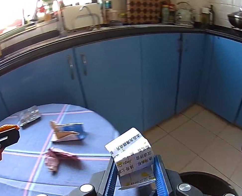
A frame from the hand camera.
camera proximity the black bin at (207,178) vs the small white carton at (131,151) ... the small white carton
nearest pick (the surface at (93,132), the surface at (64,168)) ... the surface at (64,168)
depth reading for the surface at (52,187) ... 222mm
